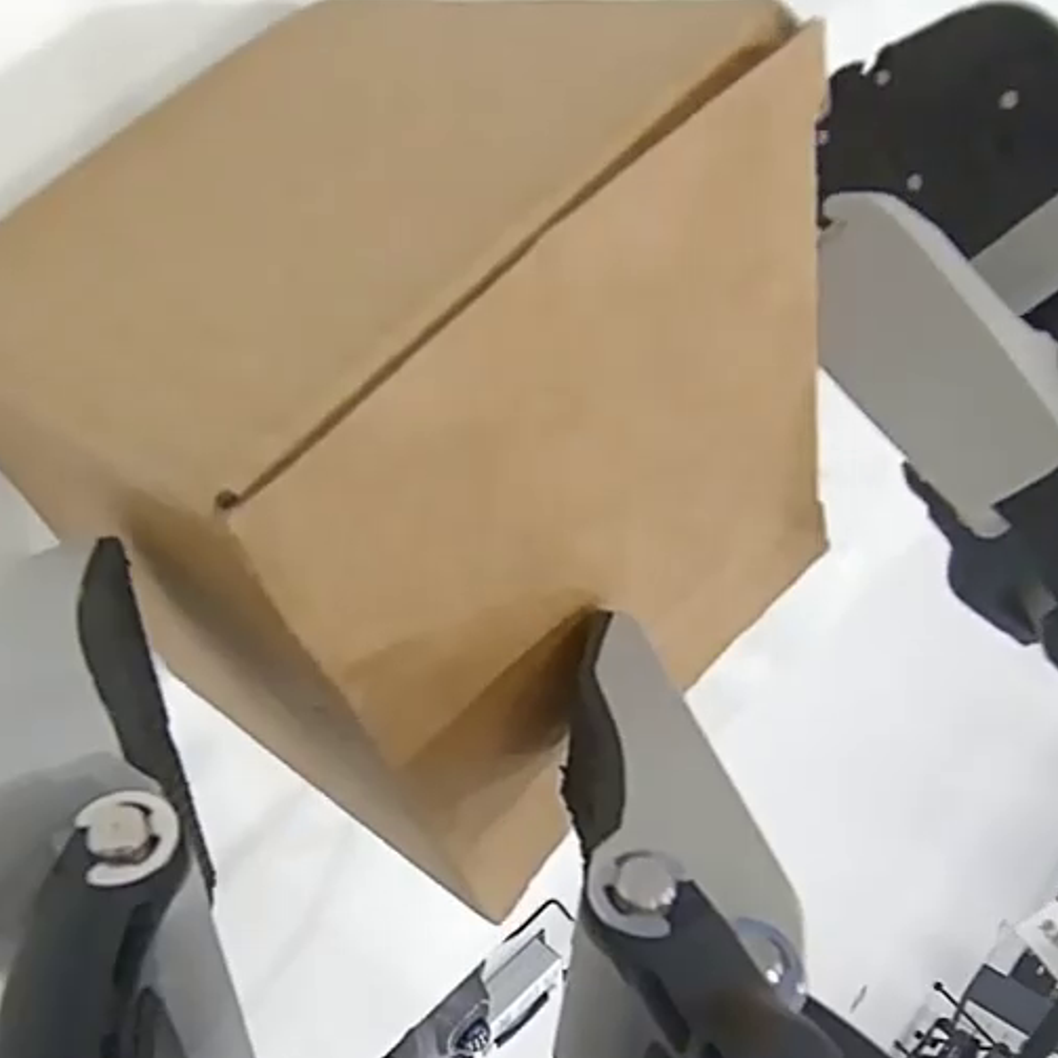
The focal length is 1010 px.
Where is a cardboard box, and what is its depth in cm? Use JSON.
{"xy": [417, 343], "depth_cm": 8.5}
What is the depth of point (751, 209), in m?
0.105
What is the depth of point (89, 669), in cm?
9.6
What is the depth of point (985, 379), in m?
0.134
